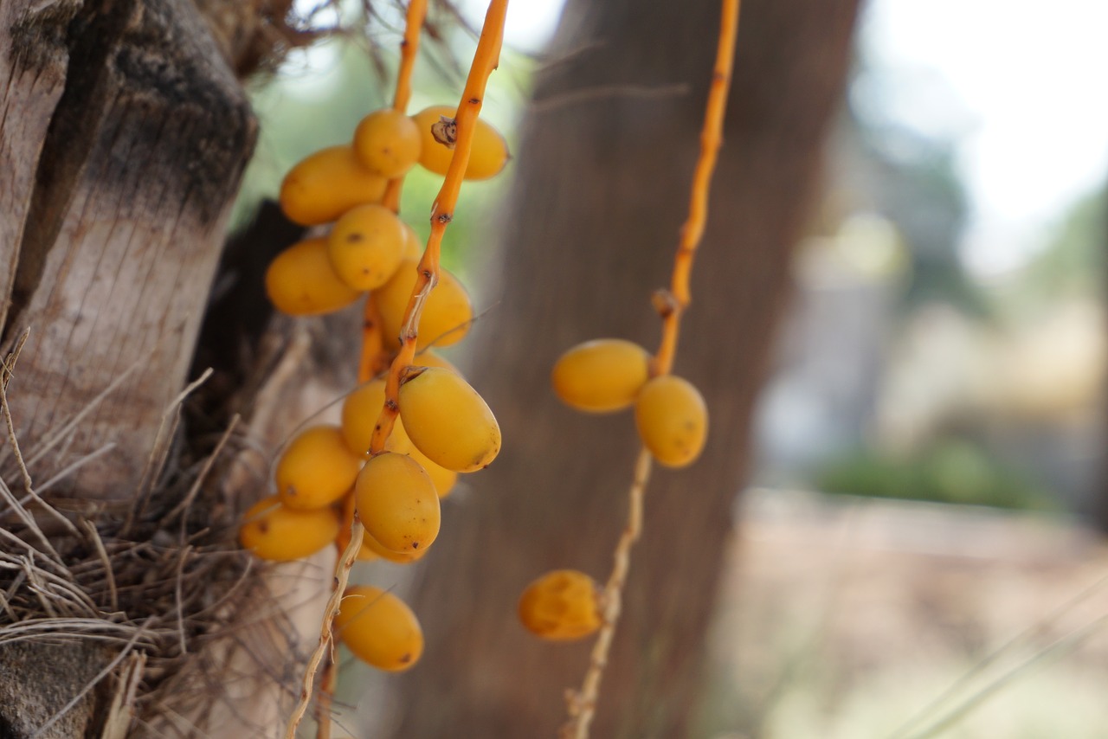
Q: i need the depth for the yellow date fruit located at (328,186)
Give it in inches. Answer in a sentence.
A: The yellow date fruit located at (328,186) sits 16.4 in from the camera.
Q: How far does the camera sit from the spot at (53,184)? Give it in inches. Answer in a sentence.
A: The spot at (53,184) sits 16.8 in from the camera.
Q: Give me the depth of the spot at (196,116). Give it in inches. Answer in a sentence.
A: The spot at (196,116) has a depth from the camera of 17.1 in.
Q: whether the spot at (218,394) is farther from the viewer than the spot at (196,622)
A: Yes
